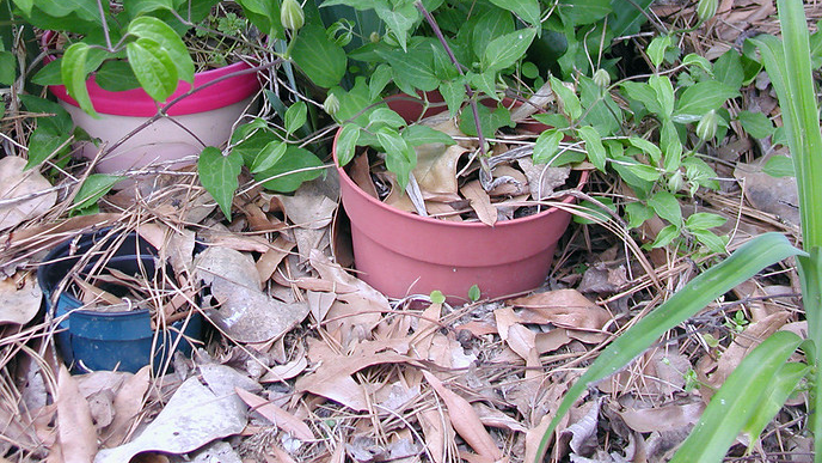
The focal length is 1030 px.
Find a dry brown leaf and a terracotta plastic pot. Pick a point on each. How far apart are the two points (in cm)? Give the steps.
Dry brown leaf: at (344, 369), depth ≈ 77.8 cm
Terracotta plastic pot: at (447, 244), depth ≈ 78.2 cm
Gap across the image ≈ 12.2 cm
Depth gap = 78.2 − 77.8 = 0.4 cm
Distance = √(gap across the image² + depth gap²) = √(12.2² + 0.4²) = 12.2 cm
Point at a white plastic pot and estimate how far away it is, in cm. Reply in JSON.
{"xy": [166, 129], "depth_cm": 89.7}
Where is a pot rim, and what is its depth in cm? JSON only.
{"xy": [446, 223], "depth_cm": 76.6}
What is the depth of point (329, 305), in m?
0.838
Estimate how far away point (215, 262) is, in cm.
83.6
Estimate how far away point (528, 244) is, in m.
0.789
